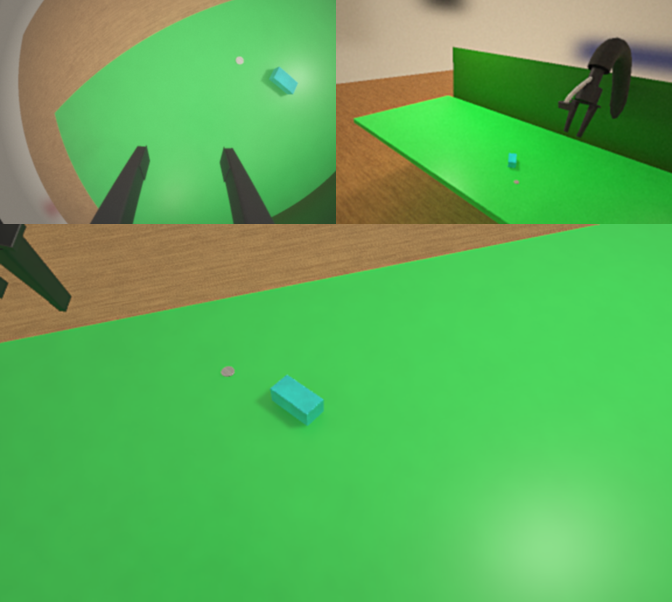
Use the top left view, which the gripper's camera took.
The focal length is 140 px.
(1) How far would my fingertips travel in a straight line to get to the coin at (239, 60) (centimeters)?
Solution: I'd put it at 29.3 centimeters.
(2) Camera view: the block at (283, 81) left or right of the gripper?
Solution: Pretty sure it's right.
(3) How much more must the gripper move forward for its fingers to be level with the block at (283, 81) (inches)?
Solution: Approximately 7.9 inches.
